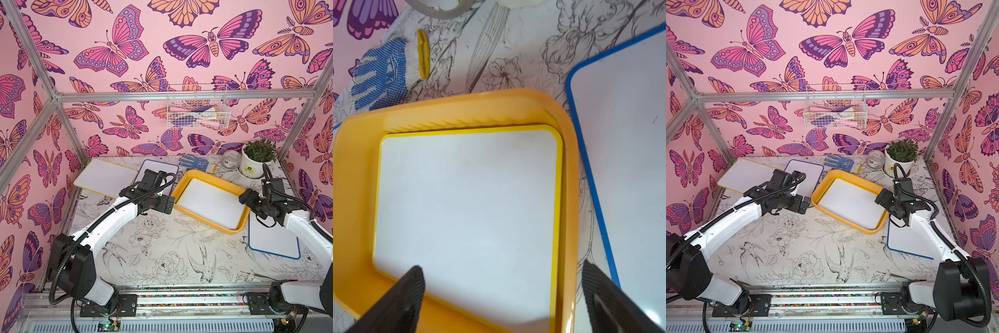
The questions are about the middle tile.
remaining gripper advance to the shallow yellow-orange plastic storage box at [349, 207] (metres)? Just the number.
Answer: 0.183
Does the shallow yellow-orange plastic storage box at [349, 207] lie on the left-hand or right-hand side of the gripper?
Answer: left
